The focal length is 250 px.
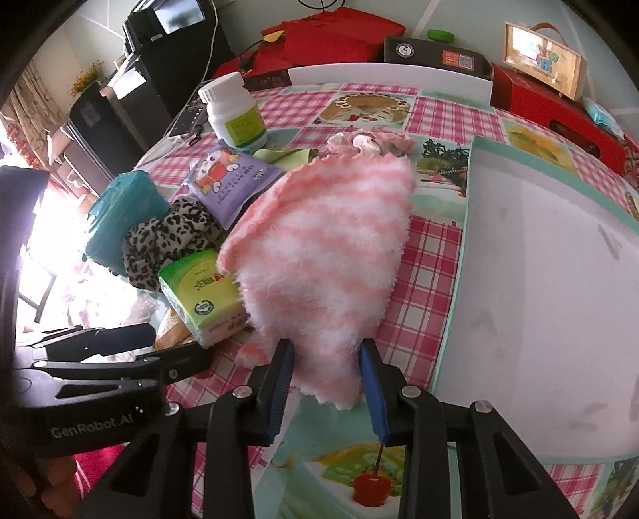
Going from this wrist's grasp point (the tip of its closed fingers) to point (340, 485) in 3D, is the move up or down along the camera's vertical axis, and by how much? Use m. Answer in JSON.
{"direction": "down", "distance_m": 0.071}

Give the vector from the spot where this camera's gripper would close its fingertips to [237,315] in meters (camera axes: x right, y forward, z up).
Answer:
(-0.051, 0.006, 0.017)

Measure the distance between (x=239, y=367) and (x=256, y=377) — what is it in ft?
0.20

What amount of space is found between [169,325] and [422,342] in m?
0.16

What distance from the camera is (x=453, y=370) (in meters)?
0.11

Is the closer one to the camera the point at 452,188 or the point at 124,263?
the point at 124,263

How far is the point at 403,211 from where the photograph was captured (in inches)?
4.90

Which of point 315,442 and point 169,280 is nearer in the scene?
point 315,442

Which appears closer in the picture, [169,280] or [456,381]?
[456,381]

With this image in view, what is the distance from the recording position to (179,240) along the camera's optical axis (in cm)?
15.5

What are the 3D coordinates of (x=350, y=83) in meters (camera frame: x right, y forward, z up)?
(0.046, 0.318, 0.339)

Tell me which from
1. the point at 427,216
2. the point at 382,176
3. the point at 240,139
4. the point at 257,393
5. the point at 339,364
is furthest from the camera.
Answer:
the point at 240,139

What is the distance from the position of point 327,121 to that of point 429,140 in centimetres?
13.0

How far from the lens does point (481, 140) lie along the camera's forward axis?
15.9 centimetres

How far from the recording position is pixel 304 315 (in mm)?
112

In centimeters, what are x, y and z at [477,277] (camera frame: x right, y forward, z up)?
(9.6, 13.3, 0.3)

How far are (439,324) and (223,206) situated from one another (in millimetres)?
170

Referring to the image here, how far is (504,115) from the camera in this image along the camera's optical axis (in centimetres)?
22.3

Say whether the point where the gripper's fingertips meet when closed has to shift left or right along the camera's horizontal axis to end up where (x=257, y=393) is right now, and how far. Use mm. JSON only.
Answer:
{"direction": "left", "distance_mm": 24}

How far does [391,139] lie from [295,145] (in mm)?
121

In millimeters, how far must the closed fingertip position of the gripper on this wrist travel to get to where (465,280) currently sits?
94

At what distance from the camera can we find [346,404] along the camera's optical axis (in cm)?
10.9

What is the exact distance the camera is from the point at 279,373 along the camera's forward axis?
0.296 feet

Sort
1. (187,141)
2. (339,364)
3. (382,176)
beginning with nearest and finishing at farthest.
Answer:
(339,364) → (382,176) → (187,141)

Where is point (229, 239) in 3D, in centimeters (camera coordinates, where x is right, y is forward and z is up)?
(-5.2, 12.7, 2.3)

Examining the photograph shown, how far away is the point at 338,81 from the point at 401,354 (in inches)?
19.71

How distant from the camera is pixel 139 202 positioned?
0.462 ft
